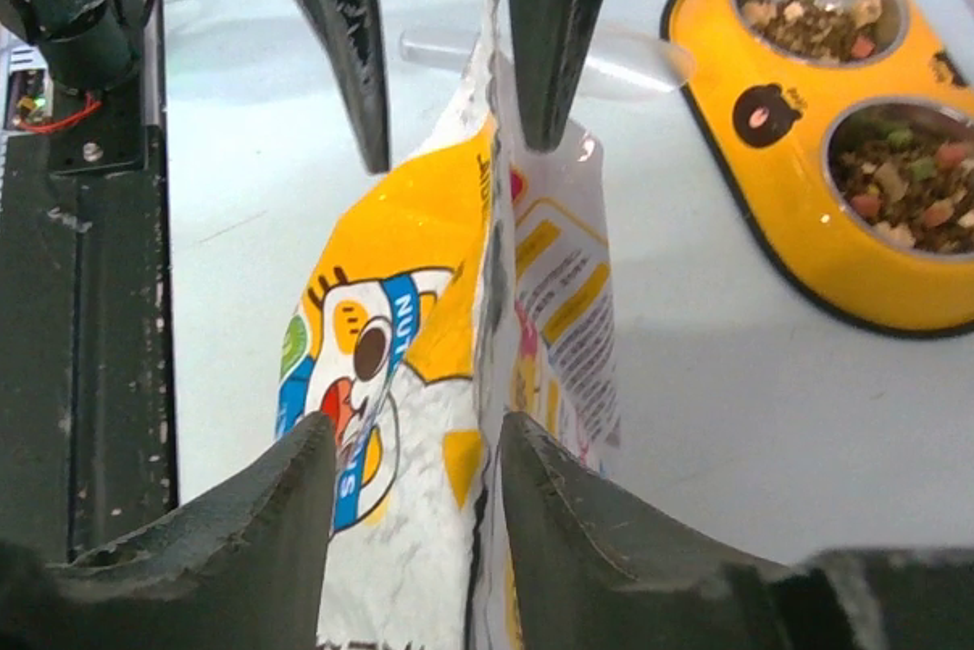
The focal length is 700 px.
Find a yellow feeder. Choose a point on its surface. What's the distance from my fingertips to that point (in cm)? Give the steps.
Where the fingertips would meet: at (414, 426), depth ≈ 14.9 cm
Yellow feeder: at (786, 181), depth ≈ 49.4 cm
Ahead = object depth − fingertip depth = 49.4 − 14.9 = 34.5 cm
Right of the fingertips ≈ 26.4 cm
Down from the fingertips ≈ -13.3 cm
Straight-line distance = √(ahead² + right² + down²) = √(34.5² + 26.4² + (-13.3)²) = 45.4 cm
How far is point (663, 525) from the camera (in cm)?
8.7
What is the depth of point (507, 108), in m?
0.24
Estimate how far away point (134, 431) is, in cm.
44.7
